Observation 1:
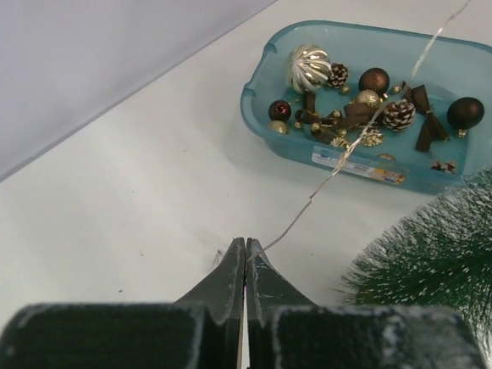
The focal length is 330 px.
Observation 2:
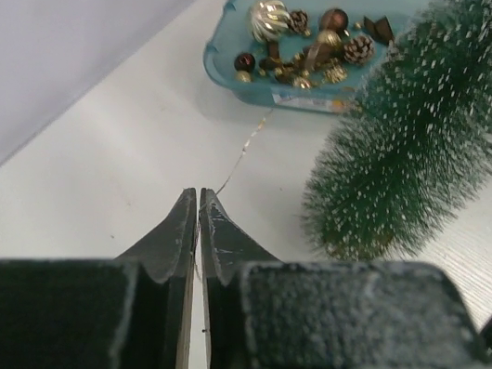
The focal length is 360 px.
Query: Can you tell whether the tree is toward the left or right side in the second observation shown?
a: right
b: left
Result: a: right
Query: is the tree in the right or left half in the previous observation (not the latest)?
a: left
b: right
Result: b: right
